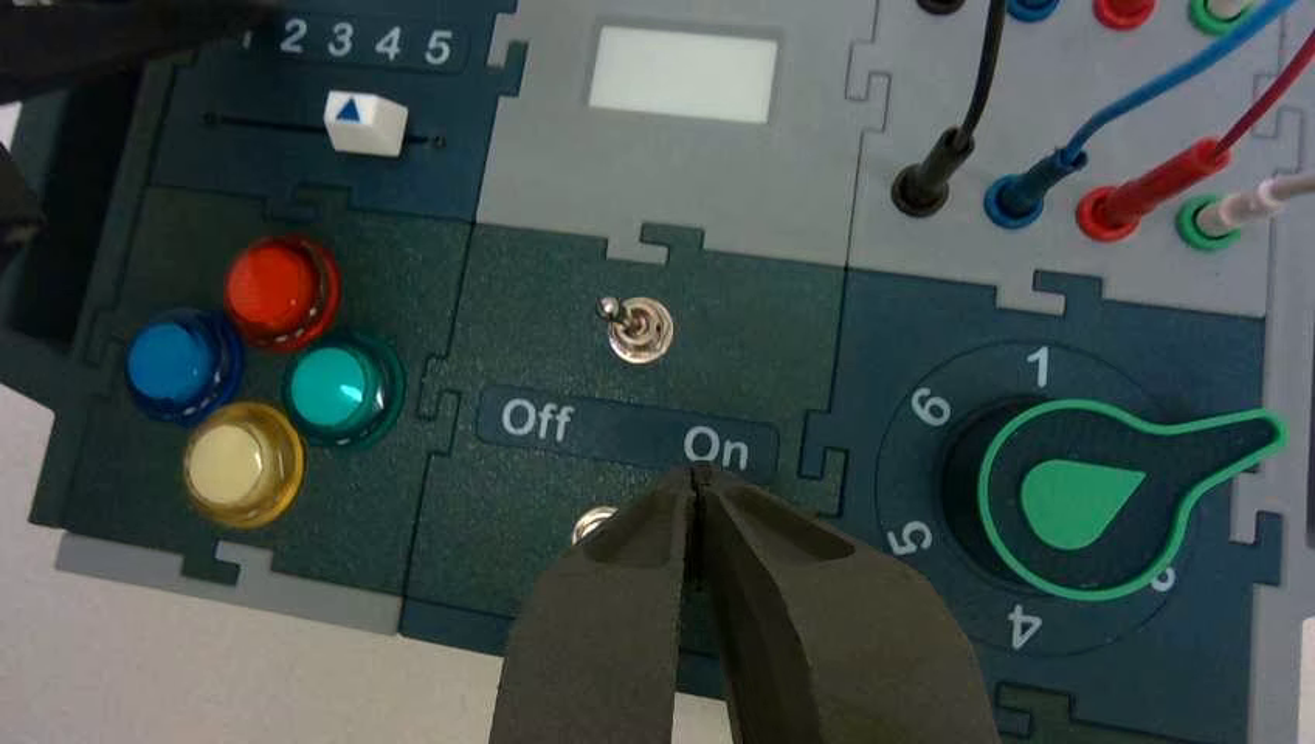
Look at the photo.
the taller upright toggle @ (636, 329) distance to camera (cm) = 17.0
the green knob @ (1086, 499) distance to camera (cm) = 13.6
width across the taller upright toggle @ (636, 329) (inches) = 0.7
